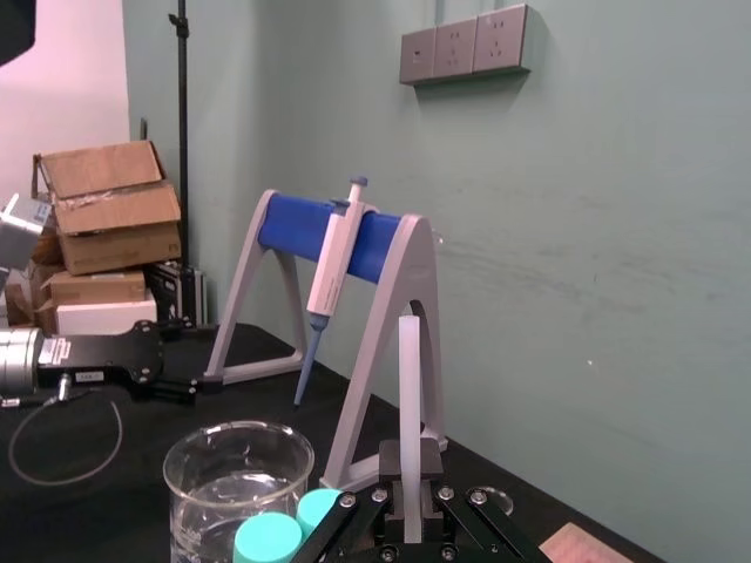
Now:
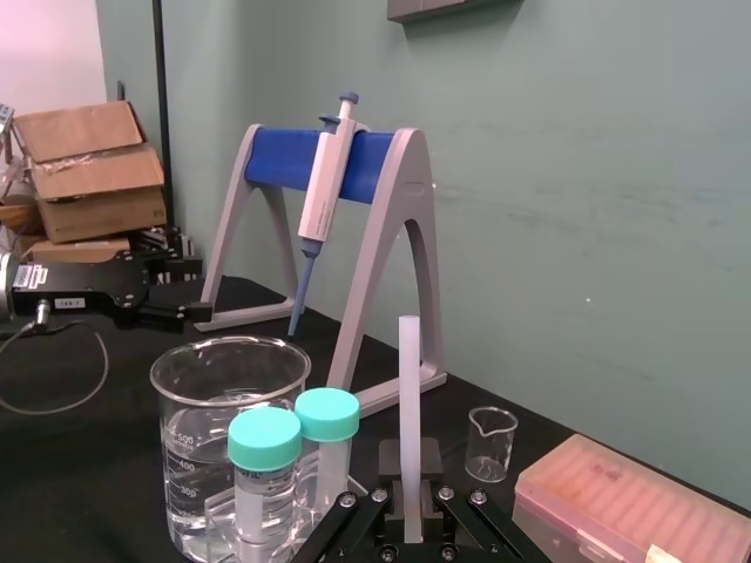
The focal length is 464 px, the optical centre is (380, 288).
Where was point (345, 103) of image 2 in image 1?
[355, 187]
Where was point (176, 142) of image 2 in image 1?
[194, 180]
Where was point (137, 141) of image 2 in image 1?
[157, 178]
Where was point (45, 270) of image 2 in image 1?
[68, 344]
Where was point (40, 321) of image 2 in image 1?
[61, 397]
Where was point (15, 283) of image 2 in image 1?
[41, 358]
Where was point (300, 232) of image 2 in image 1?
[309, 307]
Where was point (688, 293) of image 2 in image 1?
[688, 364]
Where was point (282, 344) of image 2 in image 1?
[289, 431]
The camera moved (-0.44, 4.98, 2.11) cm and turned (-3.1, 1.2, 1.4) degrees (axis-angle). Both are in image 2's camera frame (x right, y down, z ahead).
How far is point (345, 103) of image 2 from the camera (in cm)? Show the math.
Same point in image 1: (355, 187)
Lens distortion: small
With the camera's turn undone = (355, 187) rotated by (3.1, -1.2, -1.4) degrees = (342, 161)
Shift in y = 161 - 103 = 58 px
Pixels from centre = 161 - 288 = -127 px
Depth = (focal length * move down - pixels from centre * move ahead) / shift = (464 * 4.98 - (-127) * 2.11) / 58 = (2310.72 - (-267.97)) / 58 = 2578.69 / 58 = 44.5 cm
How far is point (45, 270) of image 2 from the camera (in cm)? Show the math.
Same point in image 1: (68, 344)
Lens distortion: small
With the camera's turn undone = (68, 344) rotated by (3.1, -1.2, -1.4) degrees = (57, 327)
Shift in y = 327 - 270 = 57 px
Pixels from centre = 327 - 288 = 39 px
Depth = (focal length * move down - pixels from centre * move ahead) / shift = (464 * 4.98 - 39 * 2.11) / 57 = (2310.72 - 82.29) / 57 = 2228.43 / 57 = 39.1 cm
